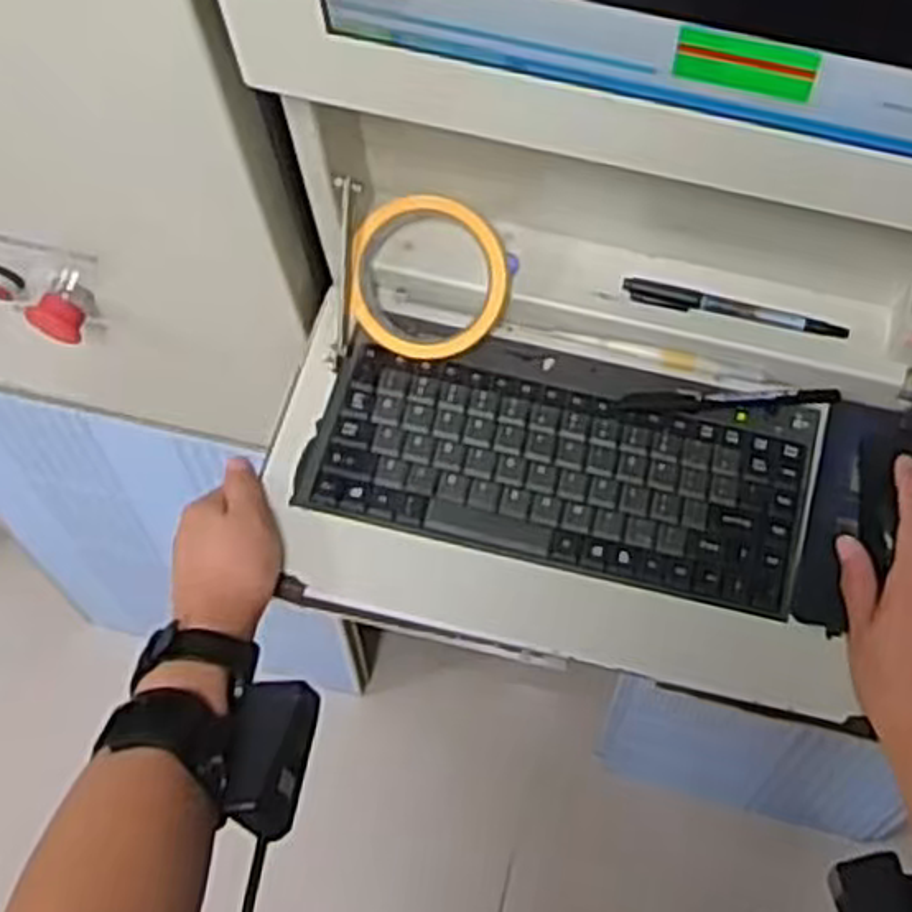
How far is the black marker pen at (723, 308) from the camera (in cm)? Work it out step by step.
Opposite edges: (622, 286), (850, 335)
Physical span across the view ≈ 14.2 cm
Span in pixels = sqrt((850 - 622)^2 + (335 - 286)^2) = 233 px
Focal length ≈ 1120 px
Depth = focal length * physical span / span in pixels = 1120 * 14.2 / 233 = 68.3 cm
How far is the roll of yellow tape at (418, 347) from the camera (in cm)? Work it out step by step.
Opposite edges: (345, 276), (511, 276)
Physical span across the view ≈ 10.1 cm
Span in pixels = 511 - 345 = 166 px
Depth = focal length * physical span / span in pixels = 1120 * 10.1 / 166 = 68.1 cm
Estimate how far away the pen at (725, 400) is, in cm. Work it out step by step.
Opposite edges: (611, 404), (840, 398)
Physical span across the view ≈ 14.2 cm
Span in pixels = sqrt((840 - 611)^2 + (404 - 398)^2) = 229 px
Depth = focal length * physical span / span in pixels = 1120 * 14.2 / 229 = 69.4 cm
